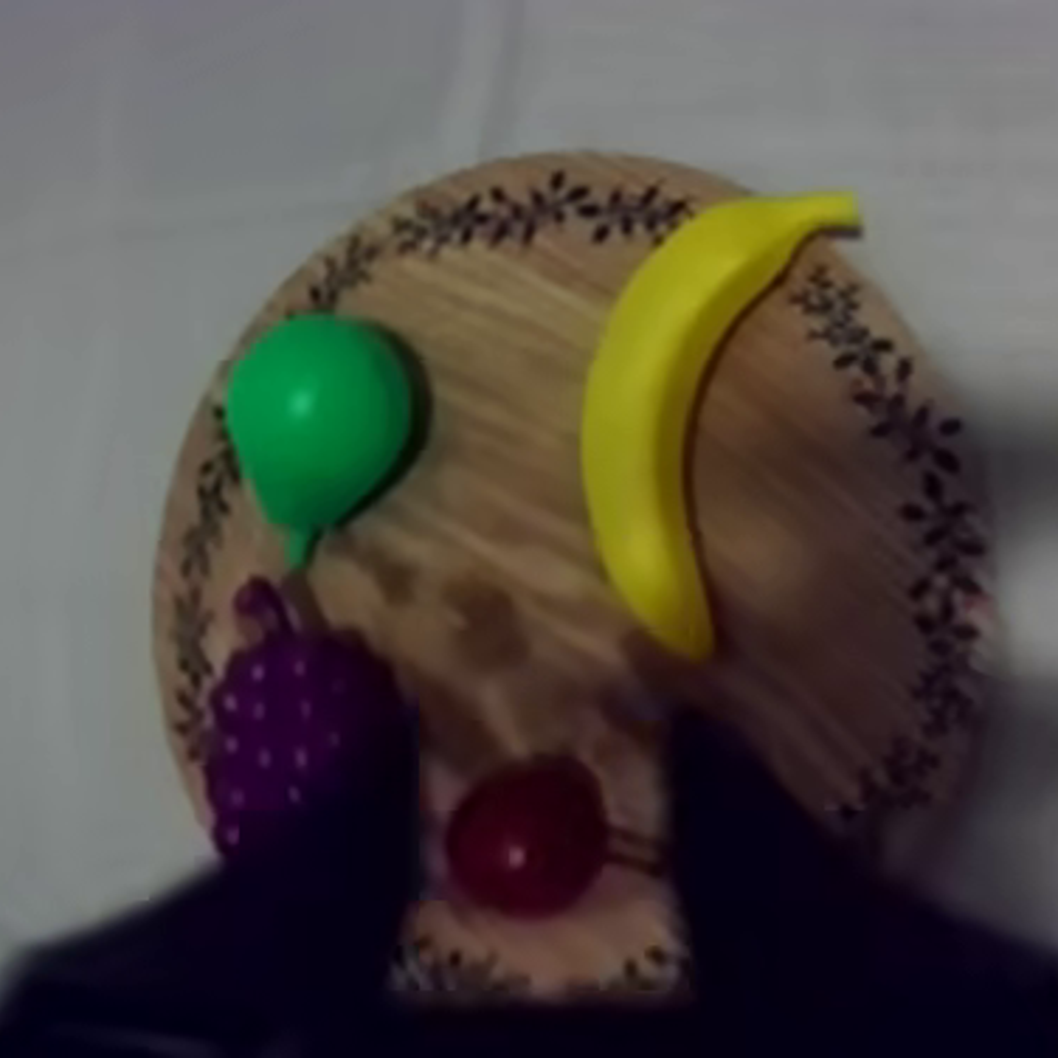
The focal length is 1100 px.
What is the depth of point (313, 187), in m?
0.420
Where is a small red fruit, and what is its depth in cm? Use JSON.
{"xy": [524, 842], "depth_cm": 31.0}
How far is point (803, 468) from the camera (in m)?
0.329
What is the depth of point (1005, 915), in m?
0.301
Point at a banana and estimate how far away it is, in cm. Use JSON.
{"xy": [721, 260], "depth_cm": 31.3}
